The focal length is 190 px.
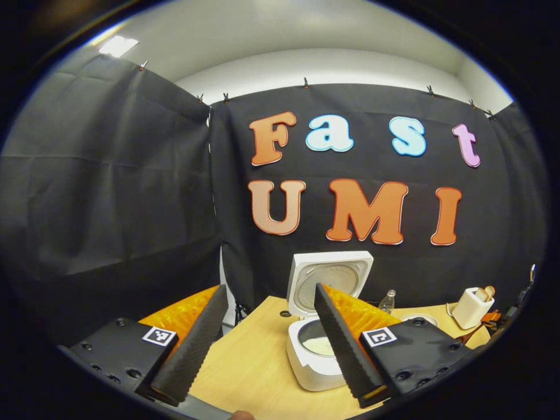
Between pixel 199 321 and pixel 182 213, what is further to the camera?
pixel 182 213

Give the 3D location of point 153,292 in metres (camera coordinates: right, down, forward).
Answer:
(-0.516, 0.387, 0.564)

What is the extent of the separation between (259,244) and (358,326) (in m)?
0.944

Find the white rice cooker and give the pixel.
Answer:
(313, 365)

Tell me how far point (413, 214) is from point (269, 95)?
1039mm

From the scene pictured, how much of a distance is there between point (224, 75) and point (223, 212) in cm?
115.0

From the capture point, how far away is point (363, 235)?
2.470 ft

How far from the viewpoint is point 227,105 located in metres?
1.005

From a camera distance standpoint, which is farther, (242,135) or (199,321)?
(242,135)

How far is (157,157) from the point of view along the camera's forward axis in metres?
0.659

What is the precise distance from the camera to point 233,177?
3.382 ft

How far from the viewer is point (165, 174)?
711 mm

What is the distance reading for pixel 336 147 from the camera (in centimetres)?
78.6

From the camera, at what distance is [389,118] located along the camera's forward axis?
678mm

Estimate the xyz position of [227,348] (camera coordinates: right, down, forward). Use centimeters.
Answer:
(-16.4, 52.5, 43.8)

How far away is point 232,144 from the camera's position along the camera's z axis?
1021 mm

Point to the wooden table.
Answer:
(251, 373)

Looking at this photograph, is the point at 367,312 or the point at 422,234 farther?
the point at 422,234

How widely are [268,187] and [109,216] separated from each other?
2.390 ft
